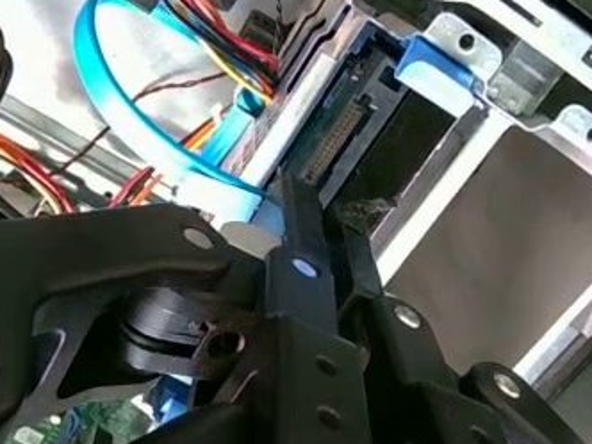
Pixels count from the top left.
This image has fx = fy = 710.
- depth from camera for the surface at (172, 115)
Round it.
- 31 centimeters.
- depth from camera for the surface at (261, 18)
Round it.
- 28 centimeters.
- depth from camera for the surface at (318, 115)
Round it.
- 17 centimeters.
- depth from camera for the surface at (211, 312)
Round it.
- 11 centimeters.
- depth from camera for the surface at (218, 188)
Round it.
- 16 centimeters.
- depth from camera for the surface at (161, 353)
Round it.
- 11 centimeters.
